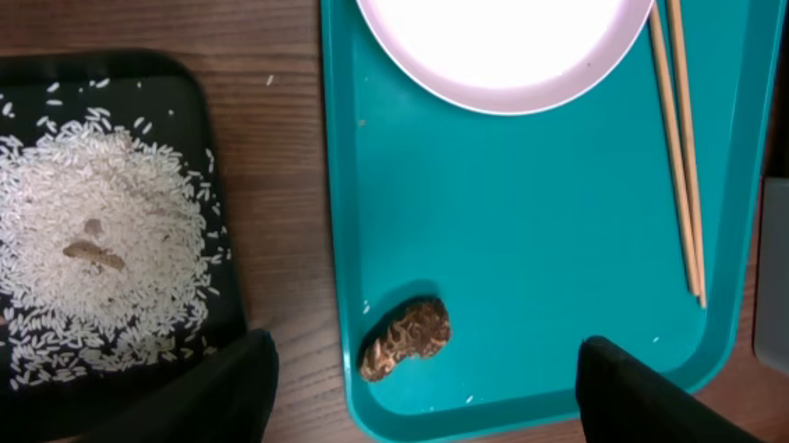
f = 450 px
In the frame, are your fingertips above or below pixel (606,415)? above
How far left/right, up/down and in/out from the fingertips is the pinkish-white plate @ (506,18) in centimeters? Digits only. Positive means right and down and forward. 4.8, -4.7, 22.3
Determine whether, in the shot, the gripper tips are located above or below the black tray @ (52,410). above
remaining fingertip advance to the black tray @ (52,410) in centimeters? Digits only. 10.3
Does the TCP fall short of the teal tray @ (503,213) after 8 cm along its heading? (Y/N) Y
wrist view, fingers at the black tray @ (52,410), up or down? down
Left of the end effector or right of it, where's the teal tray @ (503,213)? right
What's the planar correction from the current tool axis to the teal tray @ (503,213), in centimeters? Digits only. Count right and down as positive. 5.1, 7.4
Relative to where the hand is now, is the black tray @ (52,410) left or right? left
